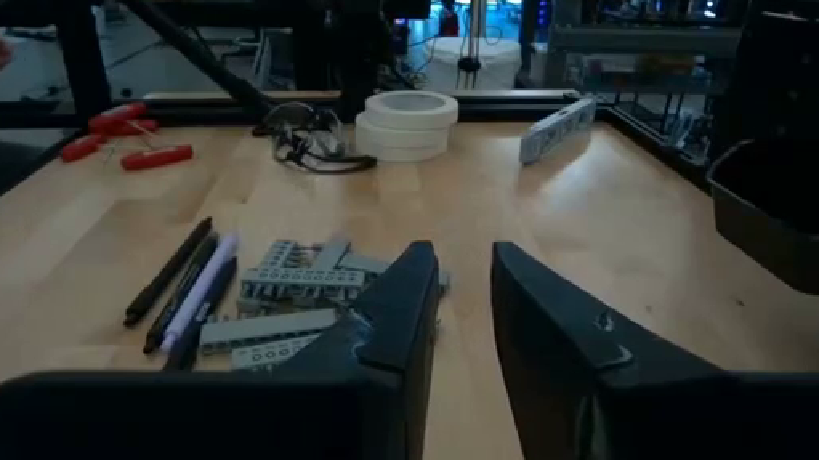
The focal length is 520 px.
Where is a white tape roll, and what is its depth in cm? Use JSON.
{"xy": [435, 114], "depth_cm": 57.3}
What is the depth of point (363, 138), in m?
0.611
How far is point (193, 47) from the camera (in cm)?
66.6
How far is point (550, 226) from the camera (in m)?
0.465
